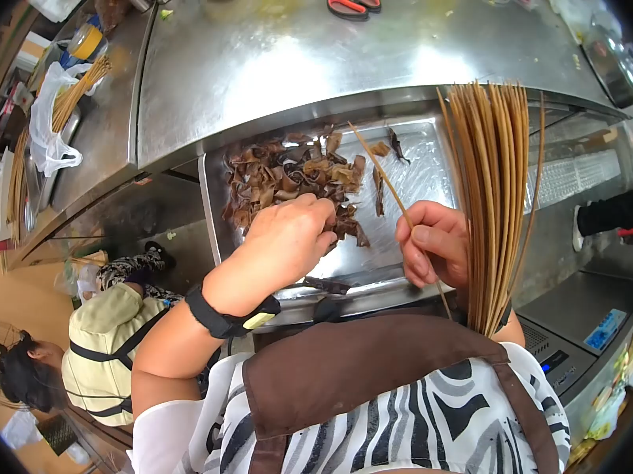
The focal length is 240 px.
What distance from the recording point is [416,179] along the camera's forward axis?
0.329 m

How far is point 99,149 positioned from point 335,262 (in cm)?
58.5

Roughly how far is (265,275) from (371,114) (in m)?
0.279

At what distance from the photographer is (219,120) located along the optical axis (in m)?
0.259

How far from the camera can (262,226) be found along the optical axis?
0.783ft

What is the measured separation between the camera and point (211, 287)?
21.7cm

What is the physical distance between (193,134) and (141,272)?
886mm

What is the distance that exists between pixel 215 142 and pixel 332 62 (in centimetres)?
20.2

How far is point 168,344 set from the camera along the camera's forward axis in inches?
7.97

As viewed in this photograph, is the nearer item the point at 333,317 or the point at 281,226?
the point at 281,226

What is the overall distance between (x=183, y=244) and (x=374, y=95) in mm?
1122

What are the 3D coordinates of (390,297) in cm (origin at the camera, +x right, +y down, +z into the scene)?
(10.9, 8.9, 34.0)

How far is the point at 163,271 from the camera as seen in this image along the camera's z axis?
99.2cm

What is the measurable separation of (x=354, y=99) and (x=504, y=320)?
1.193 ft

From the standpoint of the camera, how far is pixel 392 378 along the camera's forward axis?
0.496ft

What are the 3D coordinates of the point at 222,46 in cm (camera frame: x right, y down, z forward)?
(-13.5, -27.4, 25.1)

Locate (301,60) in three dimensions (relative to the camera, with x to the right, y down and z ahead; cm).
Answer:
(-1.7, -21.8, 24.3)

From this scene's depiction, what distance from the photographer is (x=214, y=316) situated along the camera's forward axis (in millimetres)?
207

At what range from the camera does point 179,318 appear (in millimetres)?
210
